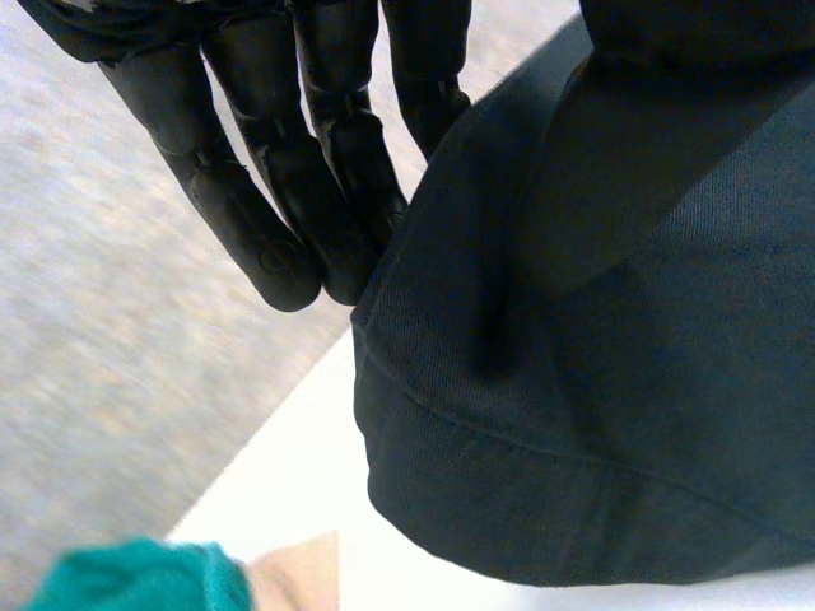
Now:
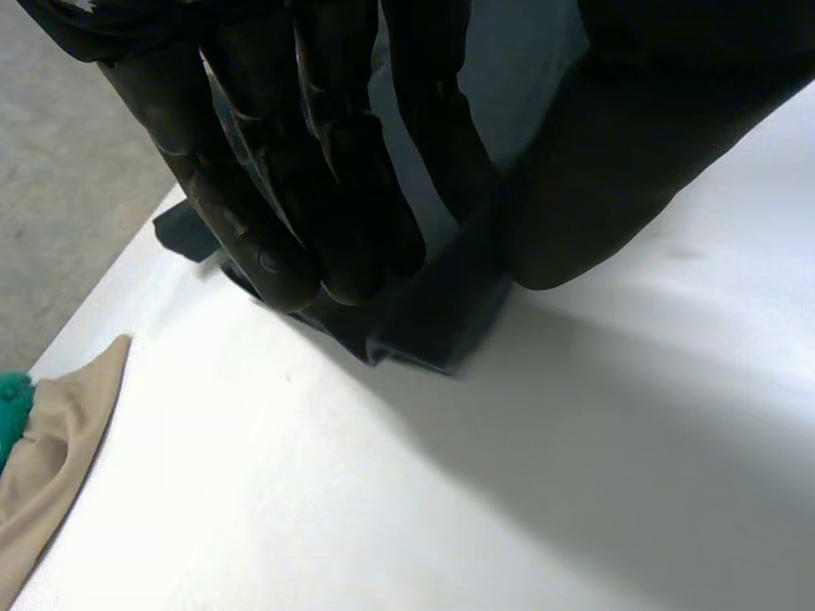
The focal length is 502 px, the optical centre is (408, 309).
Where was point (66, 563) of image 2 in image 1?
out of view
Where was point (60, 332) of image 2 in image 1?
[225, 476]
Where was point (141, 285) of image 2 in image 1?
[337, 452]
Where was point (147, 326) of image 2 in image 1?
[363, 513]
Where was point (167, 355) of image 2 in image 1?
[408, 567]
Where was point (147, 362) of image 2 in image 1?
[377, 566]
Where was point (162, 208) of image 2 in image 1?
[339, 357]
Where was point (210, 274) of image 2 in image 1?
hidden
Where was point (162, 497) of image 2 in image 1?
out of view
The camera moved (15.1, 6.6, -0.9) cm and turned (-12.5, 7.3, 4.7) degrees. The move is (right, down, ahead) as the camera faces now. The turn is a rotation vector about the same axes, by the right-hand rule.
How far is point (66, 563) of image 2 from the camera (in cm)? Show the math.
Match in image 1: out of view, so can't triangulate
Depth ≈ 30.6 cm
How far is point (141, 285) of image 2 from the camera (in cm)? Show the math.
Match in image 1: (337, 452)
Lens distortion: small
With the camera's turn undone = (337, 452) rotated by (12.5, -7.3, -4.7) degrees = (282, 349)
Shift in x = 282 − 141 = 141 px
Pixels from centre = 282 − 408 = -126 px
Depth = (focal length × move right − pixels from centre × move ahead) ÷ shift = (502 × 15.1 − (-126) × (-0.9)) ÷ 141 = (7580.2 − 113.4) ÷ 141 = 7466.8 ÷ 141 = 53.0 cm
